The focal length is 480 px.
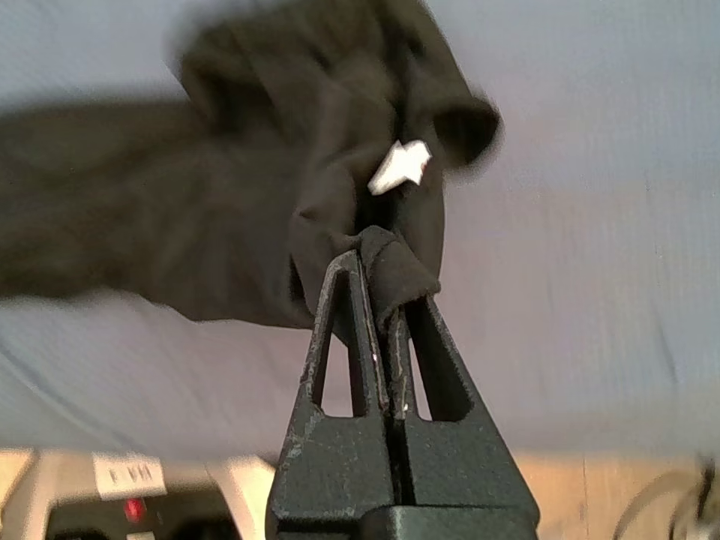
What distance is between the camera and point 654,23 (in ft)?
1.28

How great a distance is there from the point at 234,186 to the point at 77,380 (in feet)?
0.70

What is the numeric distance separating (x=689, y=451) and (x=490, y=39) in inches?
13.73

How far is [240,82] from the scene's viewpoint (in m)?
0.33

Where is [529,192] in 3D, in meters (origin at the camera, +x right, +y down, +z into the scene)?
(0.129, -0.059, 0.377)

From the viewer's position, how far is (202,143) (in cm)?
35.3

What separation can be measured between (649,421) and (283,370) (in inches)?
10.85

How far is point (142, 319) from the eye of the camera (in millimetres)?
388

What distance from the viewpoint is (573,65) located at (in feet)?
1.28

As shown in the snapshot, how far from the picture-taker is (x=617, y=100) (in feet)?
1.26

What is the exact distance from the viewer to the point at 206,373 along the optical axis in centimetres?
38.8

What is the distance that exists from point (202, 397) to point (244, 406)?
0.04 meters

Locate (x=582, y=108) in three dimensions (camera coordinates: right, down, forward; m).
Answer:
(0.172, -0.126, 0.384)

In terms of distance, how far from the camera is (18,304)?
38.1 centimetres

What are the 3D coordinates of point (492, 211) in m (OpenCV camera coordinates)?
(0.101, -0.045, 0.377)

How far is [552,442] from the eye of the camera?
1.186ft

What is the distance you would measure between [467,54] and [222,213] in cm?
23.6

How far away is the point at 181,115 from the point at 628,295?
14.20 inches
